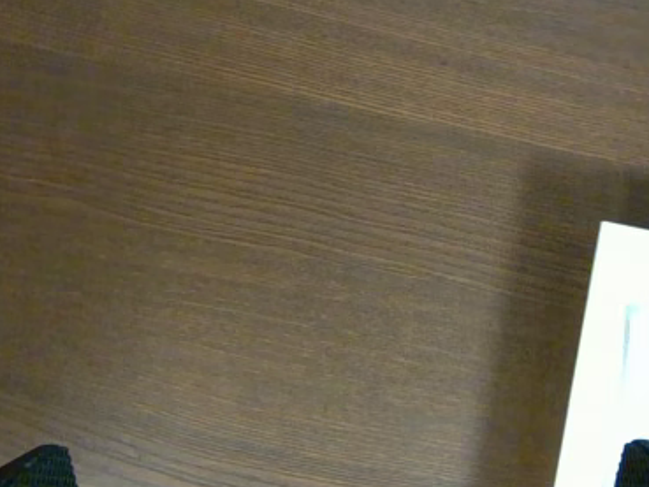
* **the point at x=475, y=340 z-depth (centimetres):** 37.3
* **spatial distance the point at x=67, y=213 to the point at x=291, y=148 (centimetres):** 15.7
* **range the point at x=0, y=334 to the point at x=475, y=340 (centimetres):** 31.7
* **depth reading for the point at x=349, y=275 (centimetres):** 38.1
* **the point at x=349, y=275 to the point at x=220, y=257 straight line (centimetres):** 8.7
